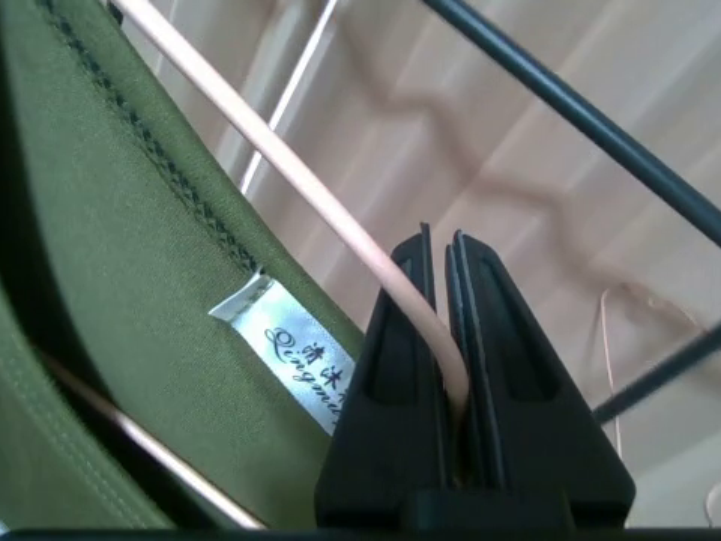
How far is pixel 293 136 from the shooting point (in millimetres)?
750

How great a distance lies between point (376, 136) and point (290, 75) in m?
0.153

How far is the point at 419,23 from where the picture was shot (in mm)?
582

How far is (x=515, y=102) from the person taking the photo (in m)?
0.577

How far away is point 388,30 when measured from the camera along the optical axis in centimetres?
59.9

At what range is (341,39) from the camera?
640mm

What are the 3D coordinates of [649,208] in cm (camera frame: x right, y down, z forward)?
(36.2, -7.8, 57.7)

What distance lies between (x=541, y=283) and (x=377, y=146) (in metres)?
0.309

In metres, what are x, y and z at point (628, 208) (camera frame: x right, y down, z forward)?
(0.340, -0.079, 0.588)

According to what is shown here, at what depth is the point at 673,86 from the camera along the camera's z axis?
501 millimetres

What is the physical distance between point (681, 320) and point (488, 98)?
411mm

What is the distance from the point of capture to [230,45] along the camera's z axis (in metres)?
0.682

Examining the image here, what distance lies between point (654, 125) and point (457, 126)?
9.23 inches

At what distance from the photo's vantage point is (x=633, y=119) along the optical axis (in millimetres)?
544

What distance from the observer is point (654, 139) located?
0.540m

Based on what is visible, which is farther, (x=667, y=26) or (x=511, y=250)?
(x=511, y=250)

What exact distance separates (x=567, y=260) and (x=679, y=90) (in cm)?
24.9

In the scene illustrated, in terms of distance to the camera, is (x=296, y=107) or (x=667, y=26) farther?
(x=296, y=107)

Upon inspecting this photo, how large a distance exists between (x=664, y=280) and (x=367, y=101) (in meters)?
0.468

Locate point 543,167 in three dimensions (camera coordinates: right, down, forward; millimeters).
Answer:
(236, -133, 609)
